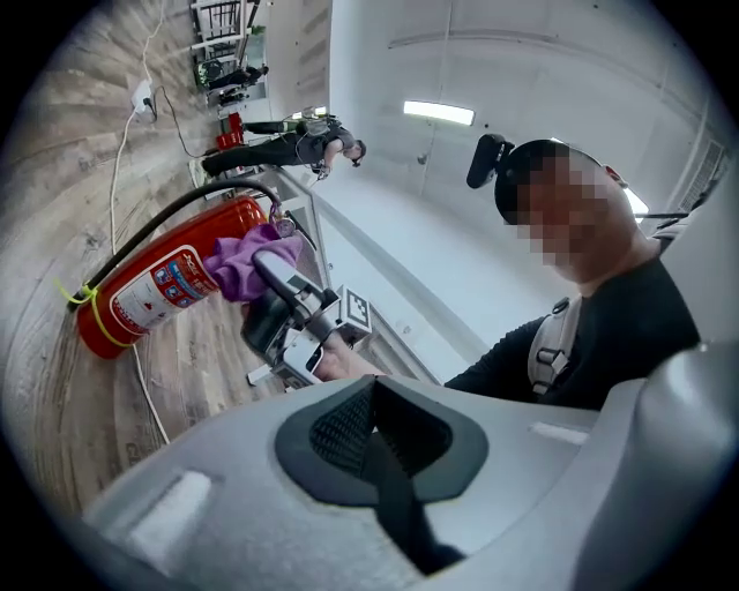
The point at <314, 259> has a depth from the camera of 135 centimeters.
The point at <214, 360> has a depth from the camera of 50 centimeters.
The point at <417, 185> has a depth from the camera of 282 centimeters.
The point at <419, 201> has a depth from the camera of 278 centimeters.
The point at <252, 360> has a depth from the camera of 85 centimeters.
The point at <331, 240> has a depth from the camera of 219 centimeters.
